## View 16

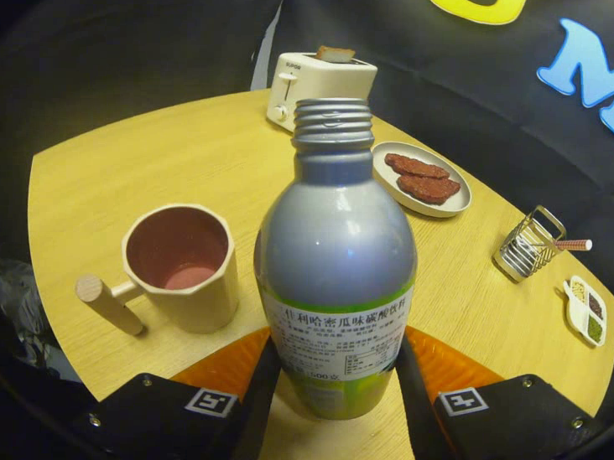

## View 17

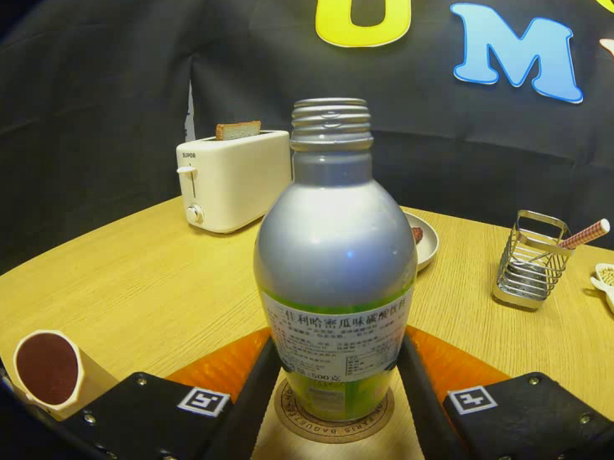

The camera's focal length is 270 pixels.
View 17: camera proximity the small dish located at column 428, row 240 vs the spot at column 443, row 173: The small dish located at column 428, row 240
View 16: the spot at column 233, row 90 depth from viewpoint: 90.4 centimetres
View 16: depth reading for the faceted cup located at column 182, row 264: 24.9 centimetres
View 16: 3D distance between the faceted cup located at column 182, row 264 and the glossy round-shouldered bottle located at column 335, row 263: 21.7 centimetres
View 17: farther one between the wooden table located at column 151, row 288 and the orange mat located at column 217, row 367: The wooden table
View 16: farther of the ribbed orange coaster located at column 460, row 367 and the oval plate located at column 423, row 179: The oval plate
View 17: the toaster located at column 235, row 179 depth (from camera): 43.1 centimetres
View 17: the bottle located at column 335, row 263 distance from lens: 7.8 centimetres
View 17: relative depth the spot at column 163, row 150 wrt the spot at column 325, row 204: 78.8 centimetres
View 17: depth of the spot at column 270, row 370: 11.2 centimetres
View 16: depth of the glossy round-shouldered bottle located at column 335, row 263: 7.9 centimetres
